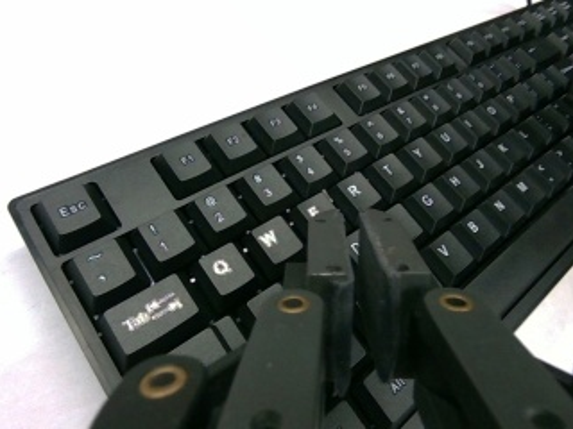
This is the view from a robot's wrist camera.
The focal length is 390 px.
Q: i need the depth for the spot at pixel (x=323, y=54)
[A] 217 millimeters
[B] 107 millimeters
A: [A]
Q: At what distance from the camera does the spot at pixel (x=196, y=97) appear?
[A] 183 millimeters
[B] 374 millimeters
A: [A]
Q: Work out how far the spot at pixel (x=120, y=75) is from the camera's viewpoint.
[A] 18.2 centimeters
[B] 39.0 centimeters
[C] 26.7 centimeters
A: [A]
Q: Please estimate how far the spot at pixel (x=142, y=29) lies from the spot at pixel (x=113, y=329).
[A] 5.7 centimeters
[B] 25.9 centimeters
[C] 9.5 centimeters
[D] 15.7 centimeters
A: [D]
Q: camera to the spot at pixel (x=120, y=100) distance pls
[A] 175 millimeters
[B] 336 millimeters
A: [A]
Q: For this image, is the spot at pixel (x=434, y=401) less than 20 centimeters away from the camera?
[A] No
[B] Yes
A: [B]
